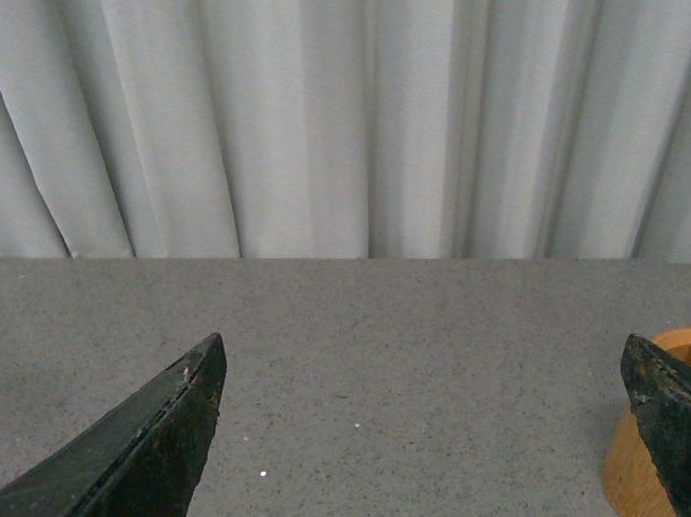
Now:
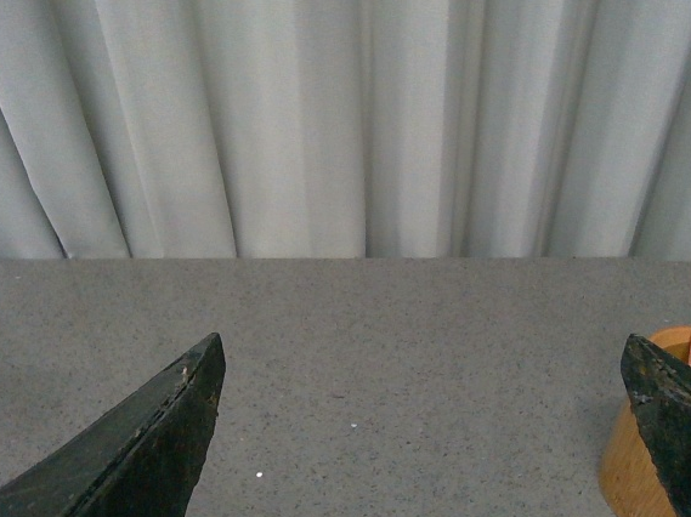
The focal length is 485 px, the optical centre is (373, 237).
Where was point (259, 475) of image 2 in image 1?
[263, 474]
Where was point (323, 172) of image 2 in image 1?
[327, 173]
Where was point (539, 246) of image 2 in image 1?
[542, 248]
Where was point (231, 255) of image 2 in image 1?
[234, 255]
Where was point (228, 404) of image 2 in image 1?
[232, 404]
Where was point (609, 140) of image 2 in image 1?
[612, 142]
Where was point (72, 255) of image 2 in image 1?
[76, 254]
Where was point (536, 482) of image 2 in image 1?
[538, 482]
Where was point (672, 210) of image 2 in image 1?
[674, 212]
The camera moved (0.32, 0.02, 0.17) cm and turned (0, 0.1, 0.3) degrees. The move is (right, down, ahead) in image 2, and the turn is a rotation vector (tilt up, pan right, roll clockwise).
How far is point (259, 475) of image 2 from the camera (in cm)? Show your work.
Match in image 1: (263, 474)
Lens distortion: small
Corrected for the turn = (263, 474) rotated by (0, -0.1, -0.3) degrees = (263, 475)
Disparity in x = 263 - 259 = 4 px, too small to triangulate
Estimated depth ≈ 37.7 cm
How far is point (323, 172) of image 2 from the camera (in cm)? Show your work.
Match in image 1: (327, 173)
Lens distortion: small
Corrected for the turn = (327, 173) rotated by (0, -0.1, -0.3) degrees = (326, 173)
Disparity in x = 326 - 323 = 3 px, too small to triangulate
Estimated depth ≈ 57.6 cm
